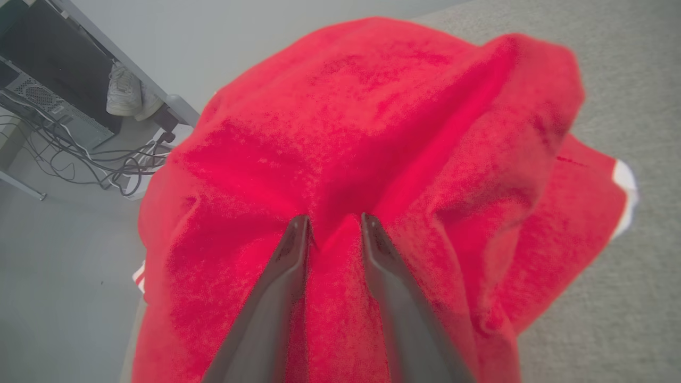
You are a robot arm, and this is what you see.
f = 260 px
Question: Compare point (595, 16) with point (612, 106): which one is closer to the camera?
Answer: point (612, 106)

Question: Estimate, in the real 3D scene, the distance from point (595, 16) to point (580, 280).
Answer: 7.7 inches

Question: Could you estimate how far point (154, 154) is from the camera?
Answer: 34.5 inches

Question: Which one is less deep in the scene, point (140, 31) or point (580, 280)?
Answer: point (580, 280)

